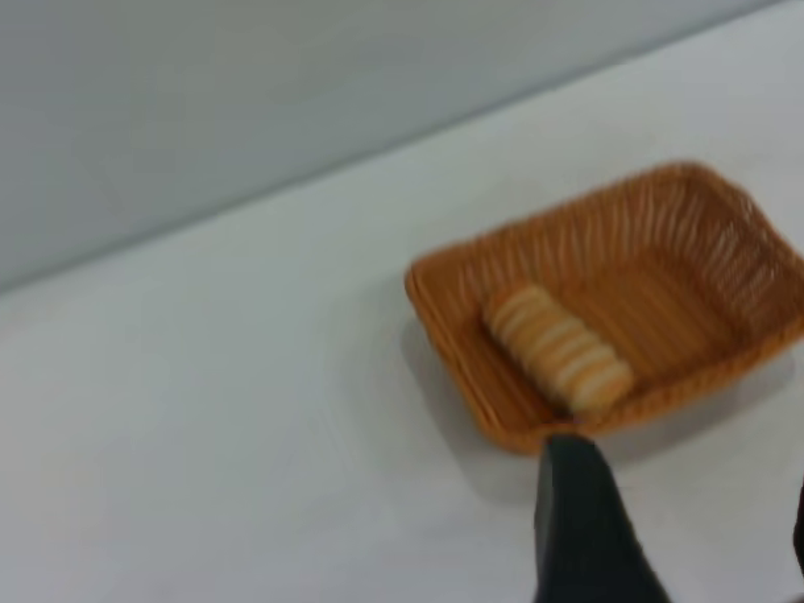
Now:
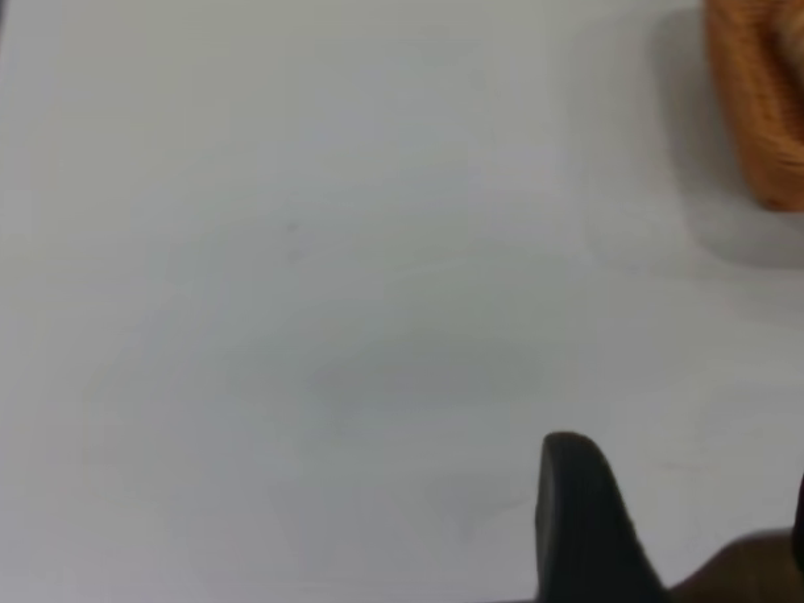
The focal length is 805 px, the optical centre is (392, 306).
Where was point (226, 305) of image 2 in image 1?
out of view
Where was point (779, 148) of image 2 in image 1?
[500, 434]
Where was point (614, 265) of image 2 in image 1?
[424, 536]
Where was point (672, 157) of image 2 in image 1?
[440, 433]
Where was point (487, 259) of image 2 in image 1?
[329, 563]
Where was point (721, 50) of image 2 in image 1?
[444, 359]
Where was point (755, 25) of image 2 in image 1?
[469, 321]
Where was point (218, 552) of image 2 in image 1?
out of view
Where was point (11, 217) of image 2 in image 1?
out of view
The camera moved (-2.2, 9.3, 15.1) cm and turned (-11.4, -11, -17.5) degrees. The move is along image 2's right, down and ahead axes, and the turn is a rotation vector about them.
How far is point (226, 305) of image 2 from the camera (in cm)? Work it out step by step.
Same point in image 1: out of view, so can't triangulate
Depth by eye ~ 48.2 cm
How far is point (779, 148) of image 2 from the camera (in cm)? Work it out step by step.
Same point in image 1: (500, 434)
Lens distortion: small
With the camera's turn undone = (500, 434) rotated by (11.4, 11, 17.5) degrees = (638, 328)
Parallax in y = 328 - 148 = 180 px
Pixels from centre = 328 - 306 = 22 px
Depth = (focal length * move down - pixels from centre * move ahead) / parallax = (805 * 9.3 - 22 * 15.1) / 180 = (7486.5 - 332.2) / 180 = 7154.3 / 180 = 39.7 cm
